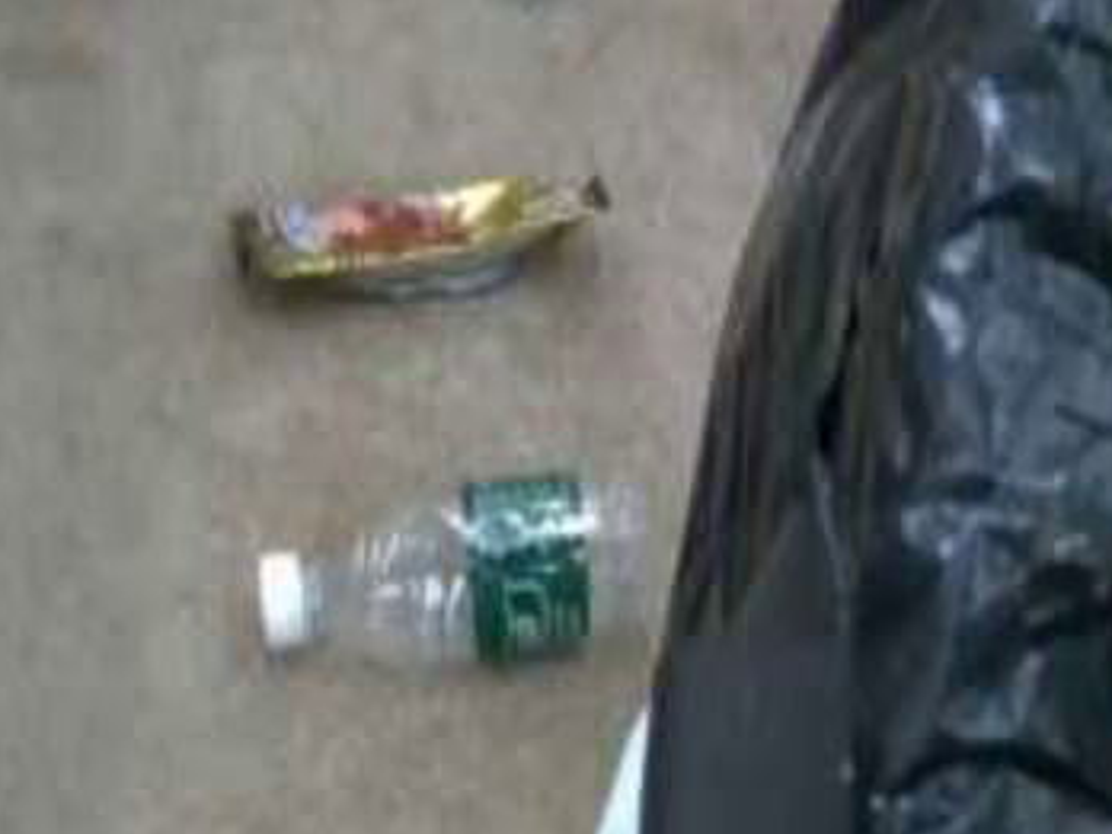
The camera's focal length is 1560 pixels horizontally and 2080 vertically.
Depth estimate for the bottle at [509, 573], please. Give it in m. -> roughly 0.688 metres
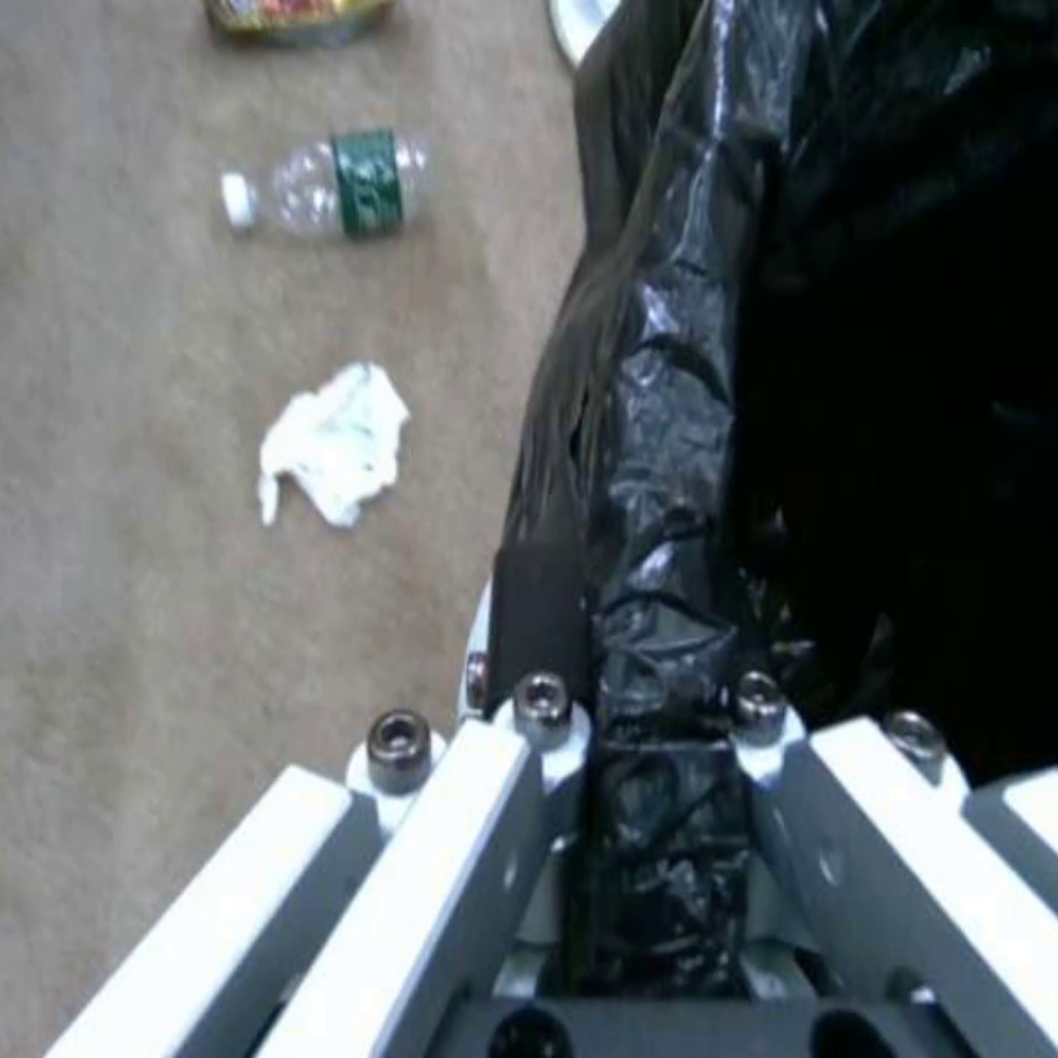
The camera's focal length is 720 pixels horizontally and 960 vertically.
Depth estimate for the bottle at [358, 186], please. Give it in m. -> roughly 0.592 metres
